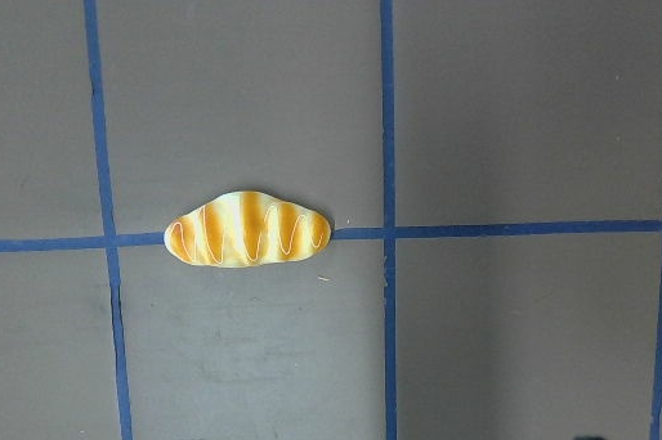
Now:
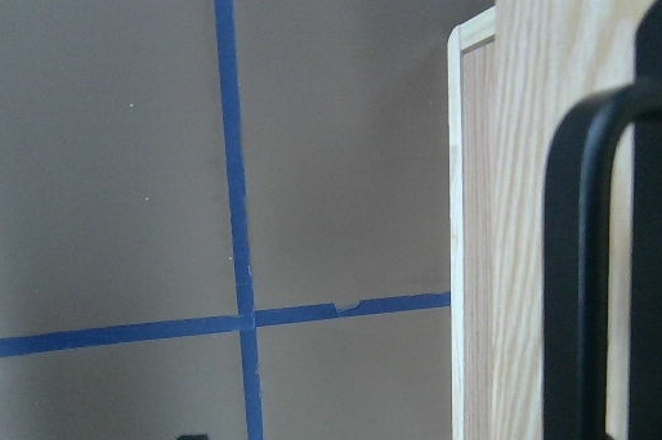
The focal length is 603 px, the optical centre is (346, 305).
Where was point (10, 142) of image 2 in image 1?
[544, 100]
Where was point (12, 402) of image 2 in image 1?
[518, 263]
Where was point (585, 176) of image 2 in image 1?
out of view
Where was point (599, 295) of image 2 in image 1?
out of view
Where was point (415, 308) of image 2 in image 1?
out of view
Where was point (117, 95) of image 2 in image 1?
[610, 71]
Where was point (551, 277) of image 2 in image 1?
out of view
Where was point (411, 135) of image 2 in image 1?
out of view
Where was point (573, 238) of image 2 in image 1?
out of view
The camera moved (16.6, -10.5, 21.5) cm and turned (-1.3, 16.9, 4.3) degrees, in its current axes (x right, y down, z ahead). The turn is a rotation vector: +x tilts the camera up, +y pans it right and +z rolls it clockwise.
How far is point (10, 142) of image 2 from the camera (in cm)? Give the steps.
Same point in image 1: (544, 100)
Lens distortion: small
With the camera's turn undone = (544, 100) rotated by (1.3, -16.9, -4.3) degrees = (345, 87)
Parallax in x = 345 - 10 = 335 px
Pixels from centre = 345 - 346 = -1 px
Depth = (focal length * move right - pixels from centre * move ahead) / parallax = (603 * 16.6 - (-1) * 21.5) / 335 = (10009.8 - (-21.5)) / 335 = 10031.3 / 335 = 29.9 cm
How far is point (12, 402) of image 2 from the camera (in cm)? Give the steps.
Same point in image 1: (518, 263)
Lens distortion: small
With the camera's turn undone = (518, 263) rotated by (1.3, -16.9, -4.3) degrees = (332, 245)
Parallax in x = 332 - 12 = 320 px
Pixels from centre = 332 - 346 = -14 px
Depth = (focal length * move right - pixels from centre * move ahead) / parallax = (603 * 16.6 - (-14) * 21.5) / 320 = (10009.8 - (-301)) / 320 = 10310.8 / 320 = 32.2 cm
